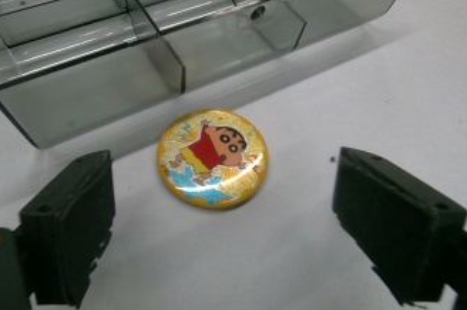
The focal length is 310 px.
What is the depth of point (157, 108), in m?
0.139
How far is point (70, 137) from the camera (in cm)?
12.0
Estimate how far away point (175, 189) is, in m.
0.116
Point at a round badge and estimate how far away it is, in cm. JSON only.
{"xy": [211, 152], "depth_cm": 12.3}
